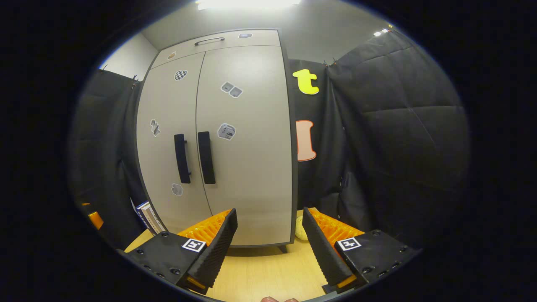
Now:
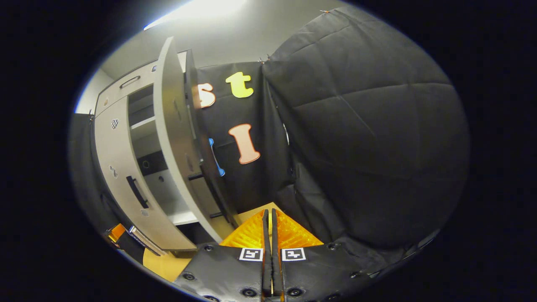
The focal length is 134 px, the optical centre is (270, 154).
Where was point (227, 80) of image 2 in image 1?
[294, 74]
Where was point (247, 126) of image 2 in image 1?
[310, 124]
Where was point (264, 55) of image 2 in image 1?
[329, 59]
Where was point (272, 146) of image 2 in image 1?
[328, 149]
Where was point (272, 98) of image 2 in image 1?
[336, 101]
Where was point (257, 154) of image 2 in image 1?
[314, 154]
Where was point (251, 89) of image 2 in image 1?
[316, 88]
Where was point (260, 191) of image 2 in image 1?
[304, 193]
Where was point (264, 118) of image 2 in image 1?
[325, 119]
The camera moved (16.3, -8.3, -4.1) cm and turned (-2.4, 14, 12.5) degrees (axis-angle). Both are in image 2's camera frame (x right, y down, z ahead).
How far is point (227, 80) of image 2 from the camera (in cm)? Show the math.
Same point in image 1: (294, 74)
Lens distortion: too large to triangulate
Depth: about 88.6 cm
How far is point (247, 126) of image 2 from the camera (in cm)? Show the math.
Same point in image 1: (310, 124)
Lens distortion: too large to triangulate
Depth: about 97.2 cm
